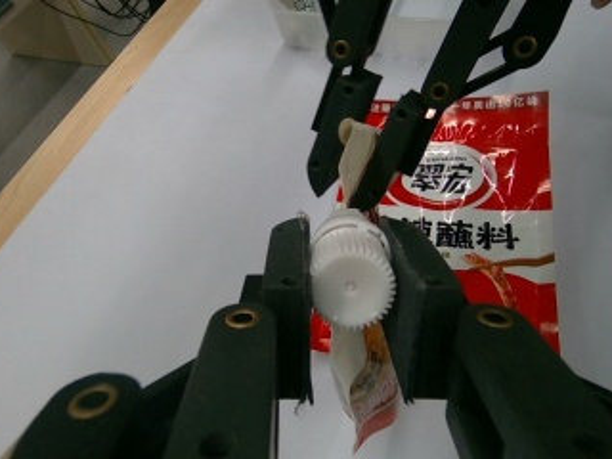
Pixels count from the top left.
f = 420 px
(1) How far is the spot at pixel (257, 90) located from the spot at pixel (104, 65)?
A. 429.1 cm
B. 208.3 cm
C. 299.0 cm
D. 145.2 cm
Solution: D
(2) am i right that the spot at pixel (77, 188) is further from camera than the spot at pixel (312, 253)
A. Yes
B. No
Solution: A
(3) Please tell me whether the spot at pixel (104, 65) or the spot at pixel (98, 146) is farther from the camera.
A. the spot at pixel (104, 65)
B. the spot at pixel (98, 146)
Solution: A
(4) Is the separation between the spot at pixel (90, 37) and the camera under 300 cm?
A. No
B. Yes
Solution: B
